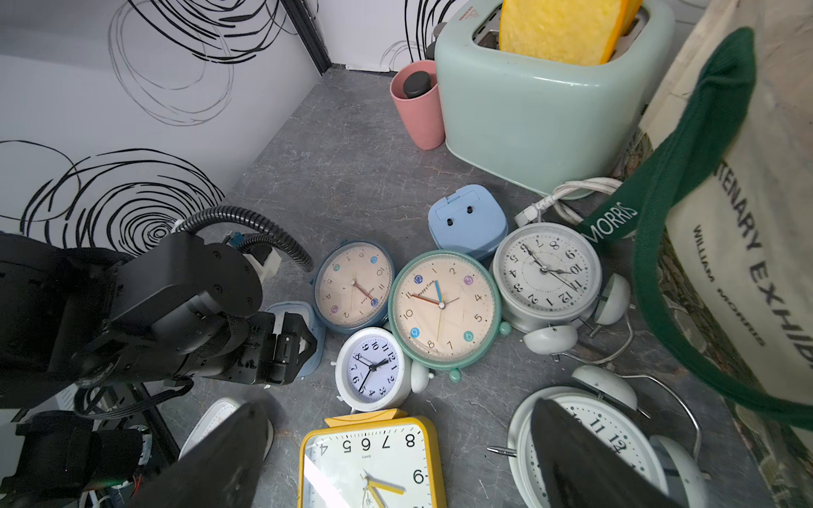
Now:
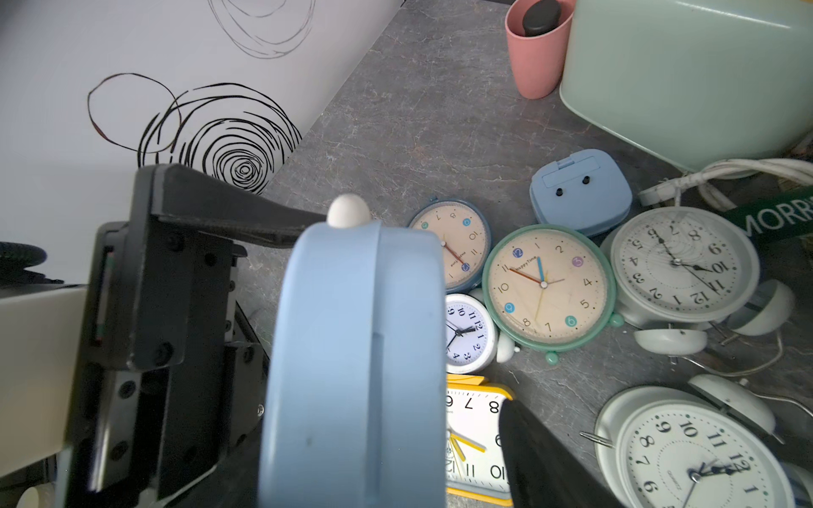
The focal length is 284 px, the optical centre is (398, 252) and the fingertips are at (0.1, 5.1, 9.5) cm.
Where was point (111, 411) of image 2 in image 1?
out of view
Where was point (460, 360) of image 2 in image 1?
[375, 396]
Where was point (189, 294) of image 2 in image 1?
out of view
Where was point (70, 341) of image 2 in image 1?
out of view
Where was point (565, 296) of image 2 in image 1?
[461, 314]
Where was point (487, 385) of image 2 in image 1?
[401, 418]
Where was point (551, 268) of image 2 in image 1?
[447, 289]
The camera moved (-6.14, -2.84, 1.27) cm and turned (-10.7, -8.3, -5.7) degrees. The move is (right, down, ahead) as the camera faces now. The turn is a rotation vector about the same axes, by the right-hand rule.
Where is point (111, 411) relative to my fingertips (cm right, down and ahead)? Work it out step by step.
In image 1: out of view, so can't triangulate
Estimated depth ≈ 10.0 cm
Right of the camera ≈ -10.1 cm
Down from the camera ≈ 5.2 cm
Offset = (right, down, depth) - fingertips = (-10.1, 5.2, 10.0) - (0.1, 5.1, 9.5) = (-10.2, 0.1, 0.5) cm
Between the fingers? no
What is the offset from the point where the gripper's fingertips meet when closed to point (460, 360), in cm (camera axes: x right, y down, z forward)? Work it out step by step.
In image 1: (375, 396)
Lens distortion: small
With the camera's turn undone = (375, 396) rotated by (10.7, 8.3, 5.7) degrees = (406, 333)
Disparity in x = 406 - 460 = -54 px
Pixels from centre = 406 - 398 = 8 px
Depth = (focal length * move right - pixels from centre * move ahead) / disparity = (284 * (-6.14) - 8 * 1.27) / (-54) = (-1743.76 - 10.16) / (-54) = -1753.92 / (-54) = 32.5 cm
Right of the camera ≈ 7.1 cm
Down from the camera ≈ 11.4 cm
Offset = (right, down, depth) - fingertips = (7.1, 11.4, 32.5) - (0.1, 5.1, 9.5) = (7.0, 6.3, 23.0) cm
Between the fingers? no
